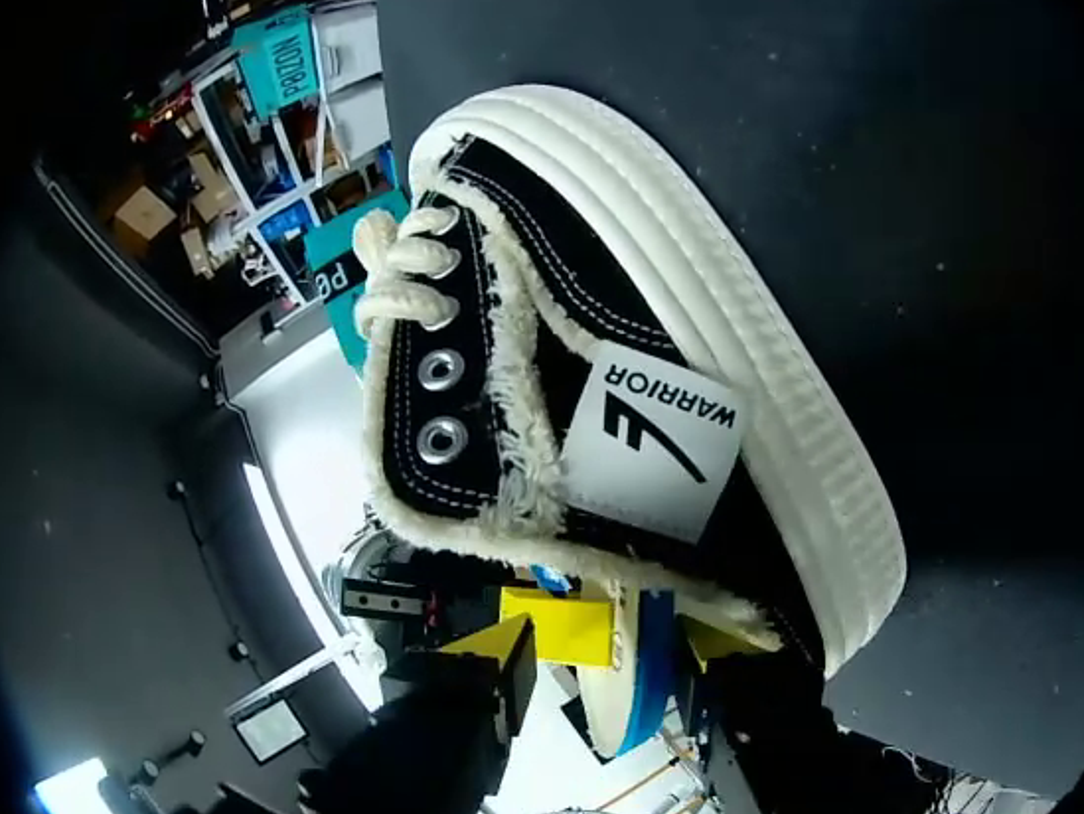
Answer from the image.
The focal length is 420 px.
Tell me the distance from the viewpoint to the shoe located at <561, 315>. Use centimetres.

9.4

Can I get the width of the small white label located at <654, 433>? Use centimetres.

3.4

